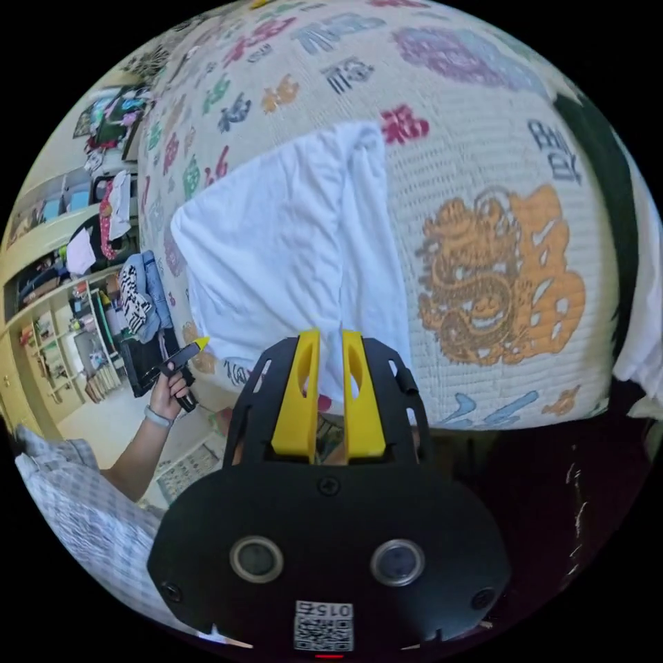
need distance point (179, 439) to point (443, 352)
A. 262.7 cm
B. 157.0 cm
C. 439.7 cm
A. 262.7 cm
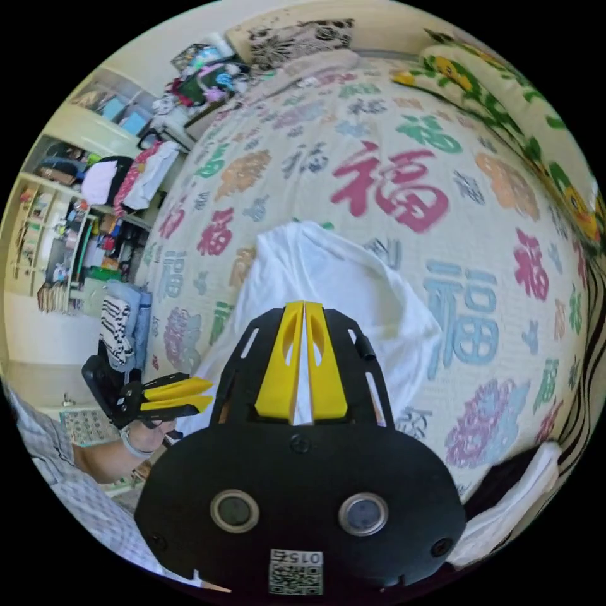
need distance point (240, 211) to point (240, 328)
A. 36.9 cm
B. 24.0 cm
B. 24.0 cm
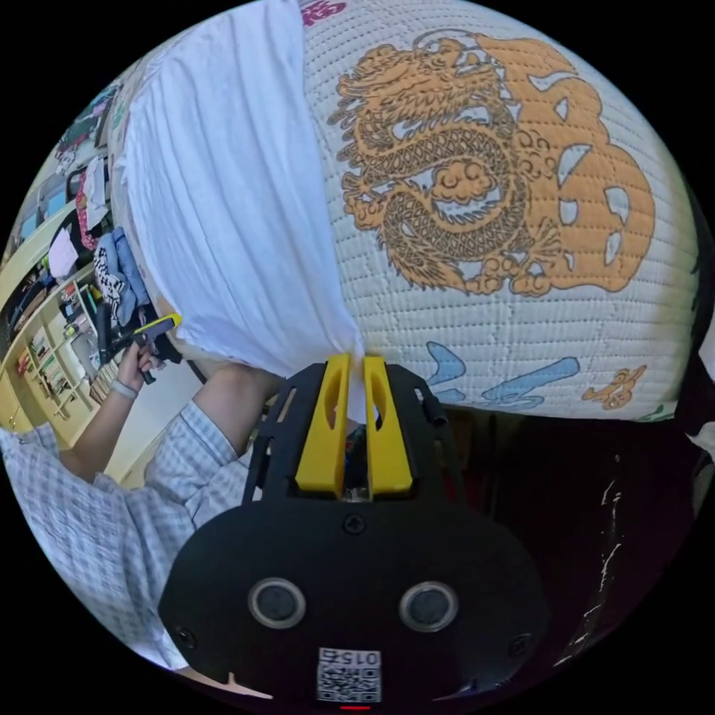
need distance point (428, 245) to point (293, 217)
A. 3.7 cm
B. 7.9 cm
B. 7.9 cm
